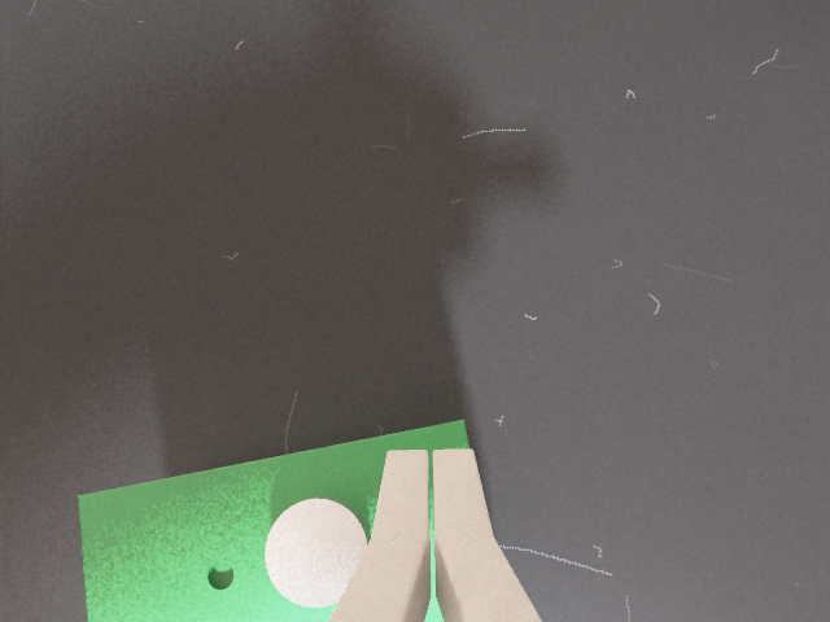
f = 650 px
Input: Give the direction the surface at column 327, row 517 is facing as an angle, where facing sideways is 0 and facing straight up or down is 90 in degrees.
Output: 90
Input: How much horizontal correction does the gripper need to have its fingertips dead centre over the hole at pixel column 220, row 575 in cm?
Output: 6
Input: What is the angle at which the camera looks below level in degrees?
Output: 77
